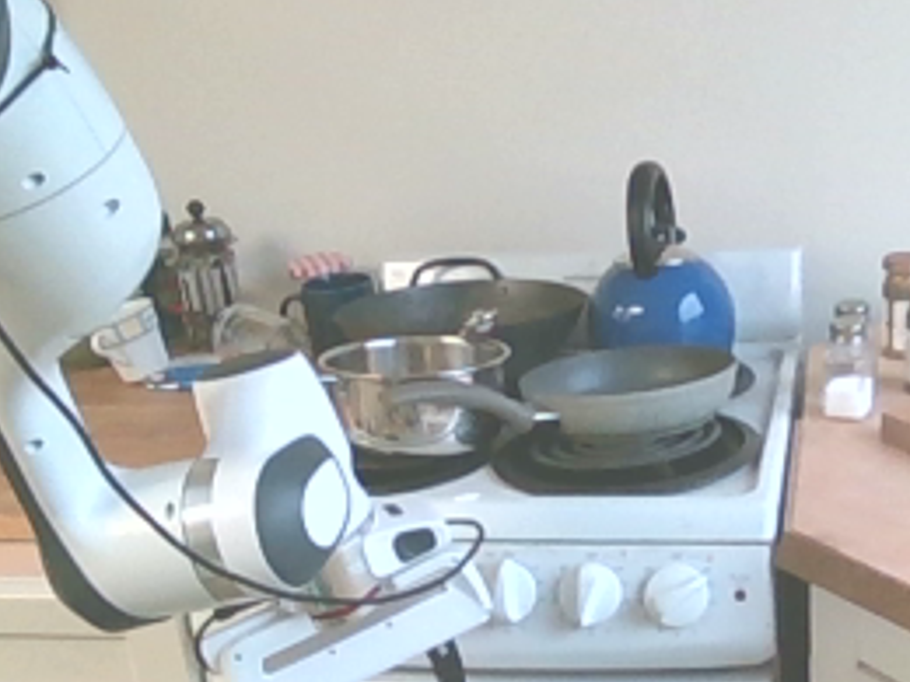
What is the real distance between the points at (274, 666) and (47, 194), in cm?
41.5
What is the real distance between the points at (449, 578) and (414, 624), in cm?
4.2
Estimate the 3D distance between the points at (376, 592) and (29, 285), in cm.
36.3
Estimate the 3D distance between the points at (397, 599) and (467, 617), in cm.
5.6
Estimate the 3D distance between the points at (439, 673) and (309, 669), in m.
0.101
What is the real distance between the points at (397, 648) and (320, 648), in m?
0.057
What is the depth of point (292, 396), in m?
0.884
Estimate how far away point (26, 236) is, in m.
0.662
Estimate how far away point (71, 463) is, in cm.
81.1
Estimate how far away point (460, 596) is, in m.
1.008
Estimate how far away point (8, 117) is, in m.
0.627
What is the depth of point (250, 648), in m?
0.951
